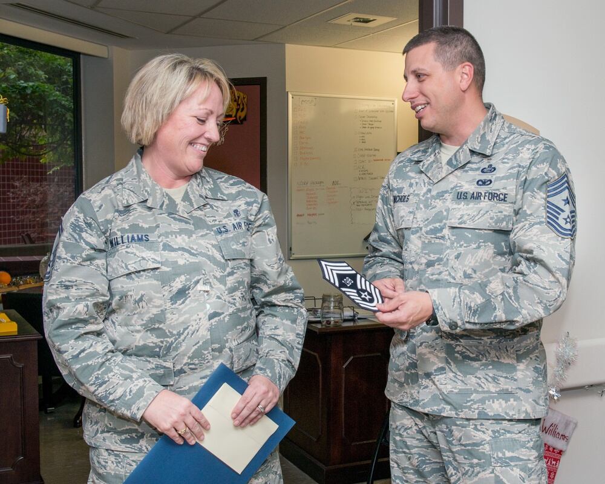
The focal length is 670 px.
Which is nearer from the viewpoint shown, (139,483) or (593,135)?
(139,483)

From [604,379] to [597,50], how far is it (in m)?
1.17

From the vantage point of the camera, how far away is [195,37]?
20.1 feet

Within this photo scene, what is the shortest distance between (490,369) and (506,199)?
44 centimetres

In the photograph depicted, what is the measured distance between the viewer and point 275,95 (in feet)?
20.7

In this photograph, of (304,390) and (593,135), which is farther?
(304,390)

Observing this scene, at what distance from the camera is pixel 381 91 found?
263 inches

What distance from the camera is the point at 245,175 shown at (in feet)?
21.1

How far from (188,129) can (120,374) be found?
614 mm

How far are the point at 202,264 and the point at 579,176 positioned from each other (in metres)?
1.43

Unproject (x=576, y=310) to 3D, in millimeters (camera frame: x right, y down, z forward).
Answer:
(967, 242, 2357)

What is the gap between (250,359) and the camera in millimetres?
1711

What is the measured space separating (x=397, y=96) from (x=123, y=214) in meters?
5.48

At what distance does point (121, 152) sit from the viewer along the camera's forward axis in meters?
6.52

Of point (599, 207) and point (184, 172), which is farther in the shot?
point (599, 207)

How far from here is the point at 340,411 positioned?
3670 millimetres

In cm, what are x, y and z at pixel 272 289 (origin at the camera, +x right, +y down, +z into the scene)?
(-8, 13, 177)

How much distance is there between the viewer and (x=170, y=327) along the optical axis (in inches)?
63.1

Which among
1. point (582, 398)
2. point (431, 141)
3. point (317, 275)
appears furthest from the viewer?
point (317, 275)

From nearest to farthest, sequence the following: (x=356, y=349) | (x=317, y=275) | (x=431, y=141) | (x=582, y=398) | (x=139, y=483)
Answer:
(x=139, y=483)
(x=431, y=141)
(x=582, y=398)
(x=356, y=349)
(x=317, y=275)

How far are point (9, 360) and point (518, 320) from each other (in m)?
2.81

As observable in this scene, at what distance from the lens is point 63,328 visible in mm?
1531

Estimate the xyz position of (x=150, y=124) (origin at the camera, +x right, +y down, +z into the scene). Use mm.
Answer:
(-379, -291, 1661)
